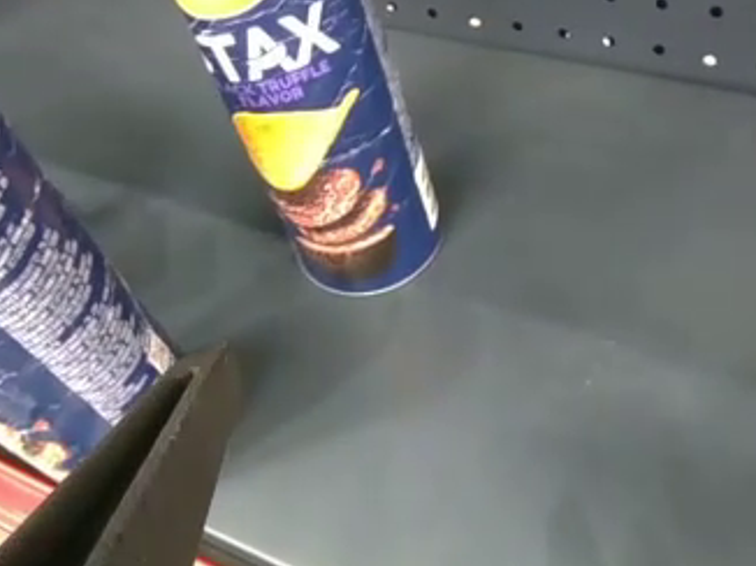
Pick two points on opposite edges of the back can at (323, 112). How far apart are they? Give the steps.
Actual span ≈ 5.6 cm
Endpoints: (247, 148), (394, 79)
Span in the image = √((394 - 247)² + (148 - 79)²) = 162 px
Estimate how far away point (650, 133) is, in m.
0.355
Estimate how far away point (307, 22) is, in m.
0.220
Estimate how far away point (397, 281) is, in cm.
32.5
